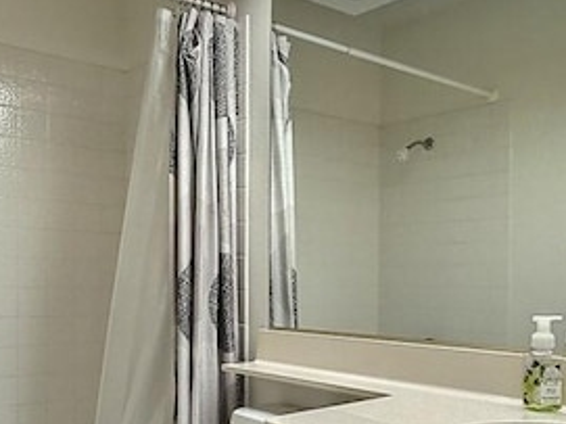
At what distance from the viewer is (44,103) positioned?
2.66 meters

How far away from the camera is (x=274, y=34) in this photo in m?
2.12

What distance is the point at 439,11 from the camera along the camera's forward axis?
6.00 ft

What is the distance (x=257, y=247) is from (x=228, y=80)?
1.68ft

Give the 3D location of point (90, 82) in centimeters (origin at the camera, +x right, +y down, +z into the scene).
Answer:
(-76, -50, 278)

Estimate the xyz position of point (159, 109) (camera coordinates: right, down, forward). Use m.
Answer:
(-0.36, -0.29, 2.07)

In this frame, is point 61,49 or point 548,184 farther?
point 61,49

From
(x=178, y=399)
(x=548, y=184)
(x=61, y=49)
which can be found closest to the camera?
(x=548, y=184)

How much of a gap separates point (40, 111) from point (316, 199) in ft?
4.03

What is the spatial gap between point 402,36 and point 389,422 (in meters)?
1.15

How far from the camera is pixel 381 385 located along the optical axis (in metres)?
1.59

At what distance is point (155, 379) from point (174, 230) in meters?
0.47

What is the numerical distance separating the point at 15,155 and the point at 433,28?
1.60 meters

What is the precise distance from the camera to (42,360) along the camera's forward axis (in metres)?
2.54

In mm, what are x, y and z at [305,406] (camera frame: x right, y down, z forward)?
(67, 553, 1810)

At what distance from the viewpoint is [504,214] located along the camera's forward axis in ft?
5.23

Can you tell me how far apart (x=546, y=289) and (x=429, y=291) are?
0.32m

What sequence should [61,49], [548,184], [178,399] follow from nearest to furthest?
[548,184], [178,399], [61,49]

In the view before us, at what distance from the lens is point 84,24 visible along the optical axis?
2759 mm

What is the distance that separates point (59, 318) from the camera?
260cm

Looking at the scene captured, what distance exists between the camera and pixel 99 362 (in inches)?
105
